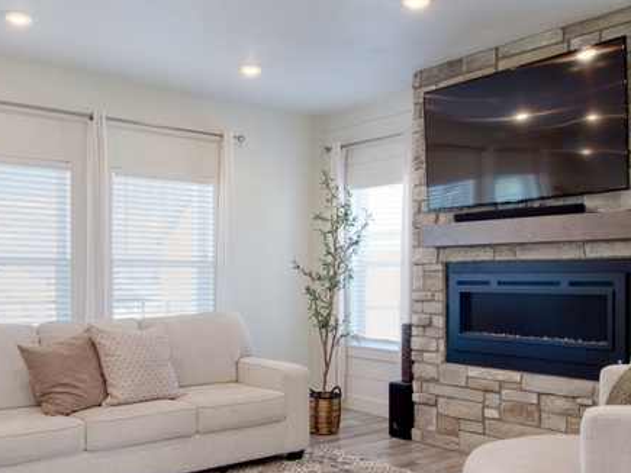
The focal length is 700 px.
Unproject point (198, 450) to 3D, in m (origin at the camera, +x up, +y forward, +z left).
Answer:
(-1.21, 3.86, 0.67)

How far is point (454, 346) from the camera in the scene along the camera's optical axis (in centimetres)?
470

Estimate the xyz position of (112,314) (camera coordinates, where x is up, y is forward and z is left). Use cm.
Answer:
(-60, 523, 153)

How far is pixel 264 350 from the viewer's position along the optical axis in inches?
240

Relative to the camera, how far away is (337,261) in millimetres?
5888

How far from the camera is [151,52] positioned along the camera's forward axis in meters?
4.73

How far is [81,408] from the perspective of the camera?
11.9 ft

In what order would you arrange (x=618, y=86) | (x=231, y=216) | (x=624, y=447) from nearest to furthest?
1. (x=624, y=447)
2. (x=618, y=86)
3. (x=231, y=216)

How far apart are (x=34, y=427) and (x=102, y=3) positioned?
2255mm

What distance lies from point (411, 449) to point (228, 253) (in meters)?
2.19

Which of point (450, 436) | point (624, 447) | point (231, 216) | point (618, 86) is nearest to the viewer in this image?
point (624, 447)

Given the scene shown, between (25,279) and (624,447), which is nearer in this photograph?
(624,447)

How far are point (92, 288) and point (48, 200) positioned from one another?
69 centimetres

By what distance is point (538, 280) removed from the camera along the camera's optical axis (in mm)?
4203

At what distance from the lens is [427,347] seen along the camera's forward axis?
16.0 ft

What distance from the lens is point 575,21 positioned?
410 centimetres

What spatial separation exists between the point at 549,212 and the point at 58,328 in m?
2.96

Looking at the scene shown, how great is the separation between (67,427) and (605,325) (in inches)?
115

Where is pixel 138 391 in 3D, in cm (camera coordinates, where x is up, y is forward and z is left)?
(-87, 383, 99)

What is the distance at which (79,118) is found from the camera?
17.0 feet

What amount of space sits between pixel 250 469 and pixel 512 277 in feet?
6.52

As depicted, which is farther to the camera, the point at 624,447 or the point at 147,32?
the point at 147,32

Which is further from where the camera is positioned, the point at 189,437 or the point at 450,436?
the point at 450,436
